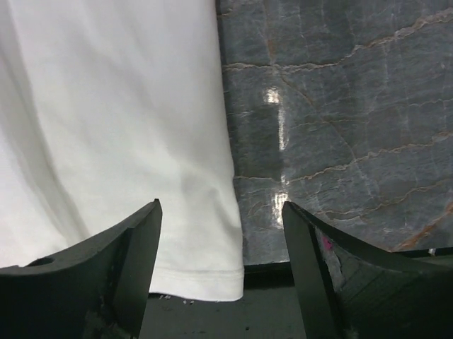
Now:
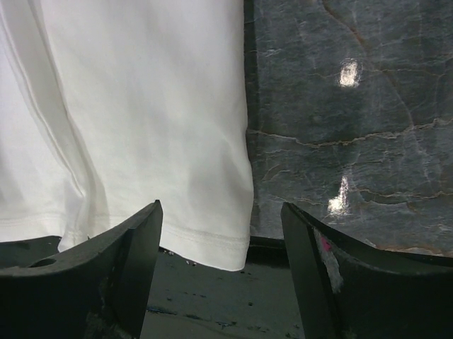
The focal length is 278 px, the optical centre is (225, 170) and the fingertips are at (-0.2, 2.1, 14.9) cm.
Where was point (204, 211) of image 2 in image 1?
[201, 252]
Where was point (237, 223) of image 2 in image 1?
[233, 257]
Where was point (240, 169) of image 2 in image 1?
[229, 209]
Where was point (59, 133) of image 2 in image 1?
[51, 200]
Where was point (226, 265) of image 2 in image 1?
[227, 297]
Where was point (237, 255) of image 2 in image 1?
[236, 285]
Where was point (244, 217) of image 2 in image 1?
[238, 251]
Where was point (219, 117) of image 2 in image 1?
[208, 169]
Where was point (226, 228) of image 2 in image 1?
[224, 263]
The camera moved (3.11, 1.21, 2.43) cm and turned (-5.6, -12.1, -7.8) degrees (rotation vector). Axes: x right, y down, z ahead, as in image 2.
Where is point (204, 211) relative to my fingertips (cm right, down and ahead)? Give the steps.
Match in image 1: (201, 252)
Lens distortion: small
With the camera's turn undone = (201, 252) rotated by (5.6, 12.1, 7.8) degrees = (251, 223)
Disparity in x = 251 - 204 = 47 px
Pixels from centre = 251 - 225 = 26 px
Depth = (focal length * move right - pixels from centre * move ahead) / disparity = (278 * 3.11 - 26 * 2.43) / 47 = (864.58 - 63.18) / 47 = 801.4 / 47 = 17.1 cm
Right of the camera = (x - centre x) * depth / focal length = (204 - 225) * 17.1 / 278 = -1.3 cm
Down from the camera = (y - centre y) * depth / focal length = (211 - 170) * 17.1 / 278 = 2.5 cm
Offset = (right, down, depth) - fingertips = (-1.3, 2.5, 17.1) - (-0.2, 2.1, 14.9) = (-1.1, 0.4, 2.2) cm
Would closing now pinch that exact spot? no
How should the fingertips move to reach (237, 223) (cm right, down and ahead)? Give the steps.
Match in image 1: (233, 257)
Lens distortion: small
With the camera's turn undone = (233, 257) rotated by (5.6, 12.1, 7.8) degrees = (282, 234)
Disparity in x = 282 - 237 = 45 px
Pixels from centre = 282 - 225 = 57 px
Depth = (focal length * move right - pixels from centre * move ahead) / disparity = (278 * 3.11 - 57 * 2.43) / 45 = (864.58 - 138.51) / 45 = 726.07 / 45 = 16.1 cm
Right of the camera = (x - centre x) * depth / focal length = (237 - 225) * 16.1 / 278 = 0.7 cm
Down from the camera = (y - centre y) * depth / focal length = (223 - 170) * 16.1 / 278 = 3.1 cm
Offset = (right, down, depth) - fingertips = (0.7, 3.1, 16.1) - (-0.2, 2.1, 14.9) = (0.9, 1.0, 1.2) cm
Would closing now pinch that exact spot? maybe
